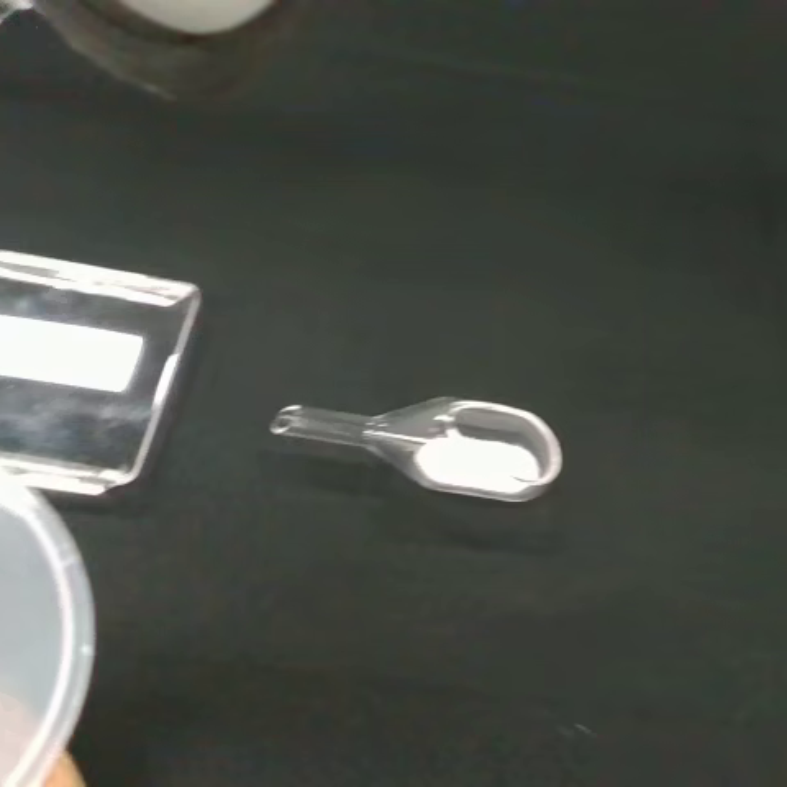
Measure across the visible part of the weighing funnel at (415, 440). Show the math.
Real size: about 11.2 cm
Edge pixels: (273, 420), (562, 461)
Apparent size = sqrt((562 - 273)^2 + (461 - 420)^2) = 292 px
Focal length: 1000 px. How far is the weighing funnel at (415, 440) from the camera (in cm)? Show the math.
Distance = focal length * real size / apparent size = 1000 * 11.2 / 292 = 38.4 cm
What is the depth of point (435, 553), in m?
0.363
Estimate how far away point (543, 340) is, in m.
0.433
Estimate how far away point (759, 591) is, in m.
0.379
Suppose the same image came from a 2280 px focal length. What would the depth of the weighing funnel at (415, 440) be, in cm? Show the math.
Distance = focal length * real size / apparent size = 2280 * 11.2 / 292 = 87.5 cm
